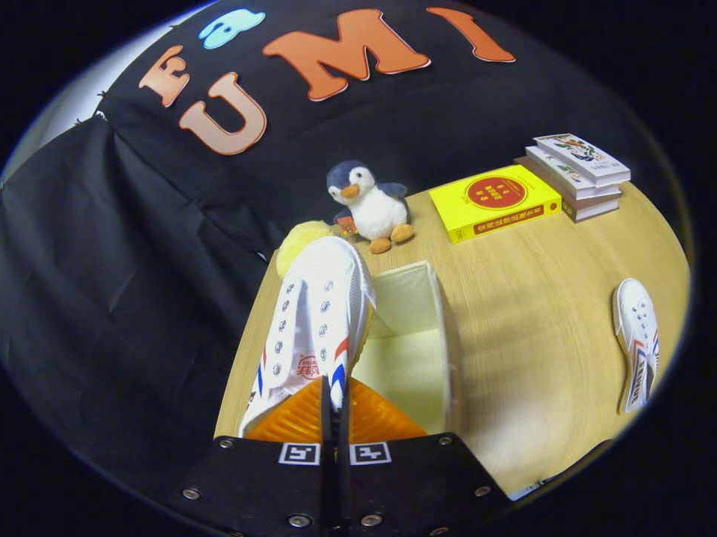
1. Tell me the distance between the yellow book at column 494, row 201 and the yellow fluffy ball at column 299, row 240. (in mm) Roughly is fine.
around 420mm
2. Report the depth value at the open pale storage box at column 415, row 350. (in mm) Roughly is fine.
around 326mm
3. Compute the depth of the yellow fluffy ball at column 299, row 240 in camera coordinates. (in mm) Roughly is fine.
around 512mm
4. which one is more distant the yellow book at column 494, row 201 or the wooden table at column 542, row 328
the yellow book
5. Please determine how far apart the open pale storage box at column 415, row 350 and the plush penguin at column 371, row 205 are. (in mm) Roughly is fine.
around 325mm
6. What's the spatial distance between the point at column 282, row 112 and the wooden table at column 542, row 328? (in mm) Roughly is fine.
around 790mm
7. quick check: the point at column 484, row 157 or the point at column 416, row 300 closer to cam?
the point at column 416, row 300
